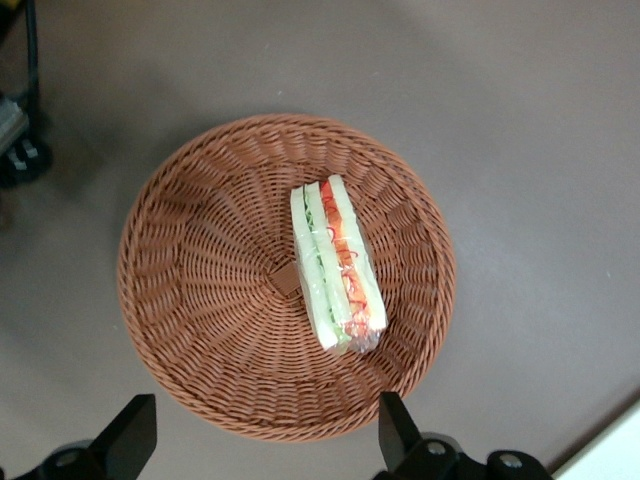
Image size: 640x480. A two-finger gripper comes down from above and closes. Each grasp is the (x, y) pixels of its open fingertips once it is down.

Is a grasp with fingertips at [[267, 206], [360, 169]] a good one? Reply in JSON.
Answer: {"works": false, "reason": "slips"}

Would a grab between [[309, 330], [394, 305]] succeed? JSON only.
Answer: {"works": true}

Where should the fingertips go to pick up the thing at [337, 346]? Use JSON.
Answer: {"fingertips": [[294, 328], [406, 294]]}

